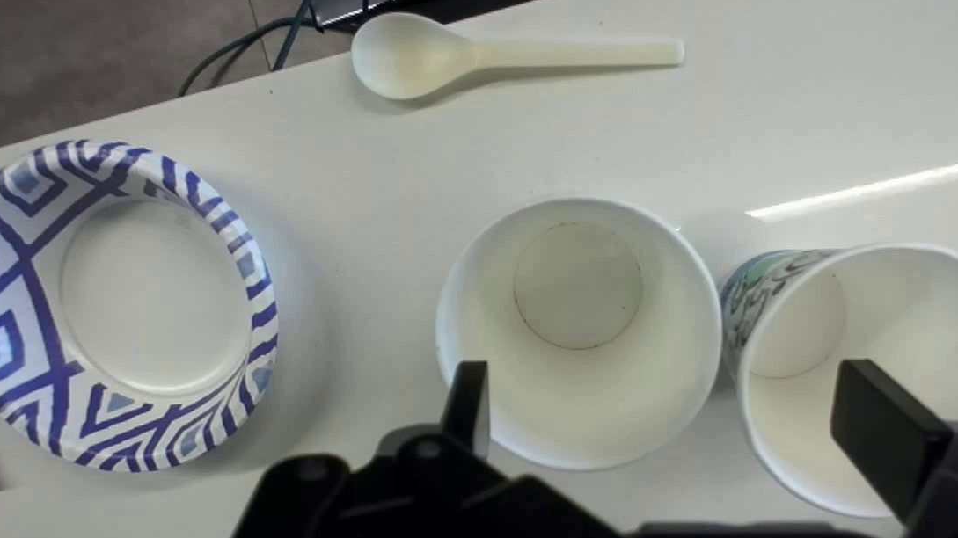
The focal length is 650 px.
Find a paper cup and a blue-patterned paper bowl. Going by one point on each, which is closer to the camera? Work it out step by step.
Paper cup: pixel (894, 303), depth ≈ 26.9 cm
Blue-patterned paper bowl: pixel (127, 312), depth ≈ 32.2 cm
Comparison: 26.9 < 32.2
Answer: paper cup
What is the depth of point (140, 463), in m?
0.300
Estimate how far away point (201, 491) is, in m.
0.342
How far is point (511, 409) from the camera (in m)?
0.223
